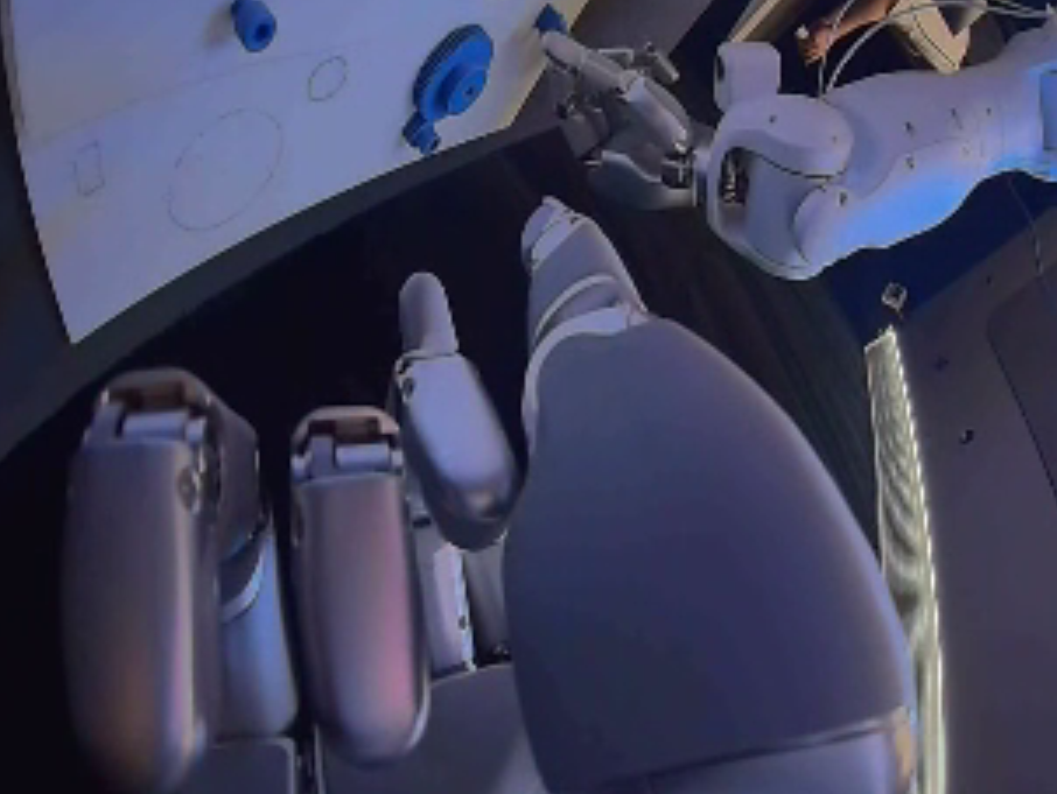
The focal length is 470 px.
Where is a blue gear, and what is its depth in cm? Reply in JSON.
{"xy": [460, 68], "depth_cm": 26.4}
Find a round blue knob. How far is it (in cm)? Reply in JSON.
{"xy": [253, 26], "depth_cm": 11.5}
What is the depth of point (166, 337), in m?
0.227
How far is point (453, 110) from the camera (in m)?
0.282
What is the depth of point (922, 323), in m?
2.108
